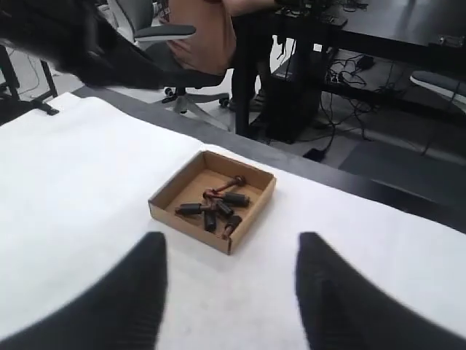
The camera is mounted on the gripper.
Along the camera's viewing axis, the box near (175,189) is 60.8 centimeters out.
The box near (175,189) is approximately 15.7 centimeters in width.
